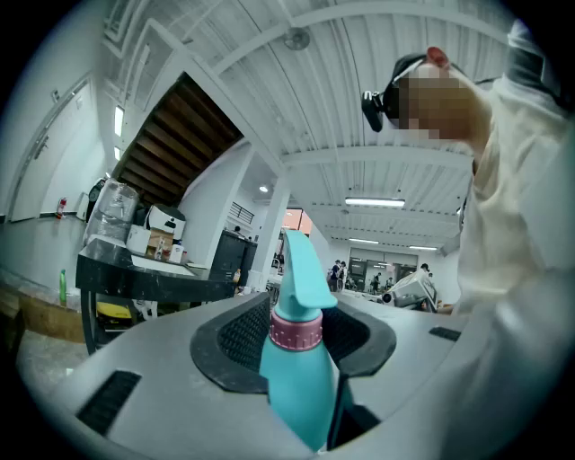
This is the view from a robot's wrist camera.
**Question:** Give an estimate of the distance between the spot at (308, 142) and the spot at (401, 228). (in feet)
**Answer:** 13.5 feet

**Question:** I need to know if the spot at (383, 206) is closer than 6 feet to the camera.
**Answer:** no

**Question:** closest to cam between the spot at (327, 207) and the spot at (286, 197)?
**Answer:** the spot at (286, 197)

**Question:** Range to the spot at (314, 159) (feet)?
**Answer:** 6.6 feet

